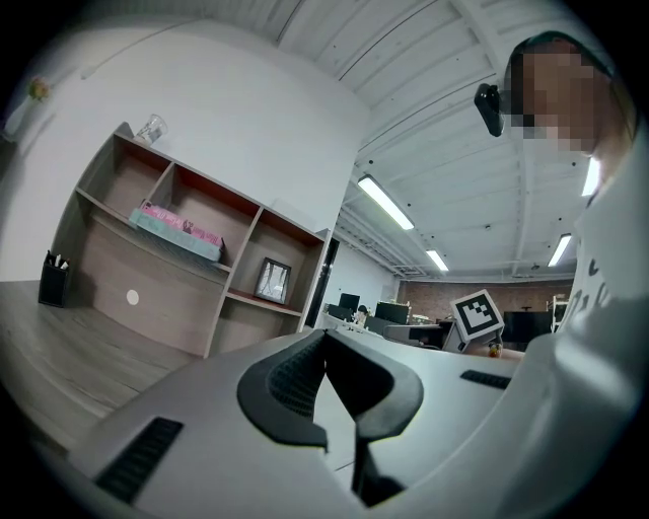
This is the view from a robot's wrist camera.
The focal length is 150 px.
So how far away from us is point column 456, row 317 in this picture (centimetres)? That's 16.8 centimetres.
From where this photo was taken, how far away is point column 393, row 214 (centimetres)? Maybe 205.4 centimetres.
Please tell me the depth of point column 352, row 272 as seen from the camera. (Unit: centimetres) The camera is 447.9 centimetres from point column 352, row 272.
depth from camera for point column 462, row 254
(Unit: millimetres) Maybe 2990 millimetres.
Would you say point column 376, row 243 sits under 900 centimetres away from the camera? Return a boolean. True
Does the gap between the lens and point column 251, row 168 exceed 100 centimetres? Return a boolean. False
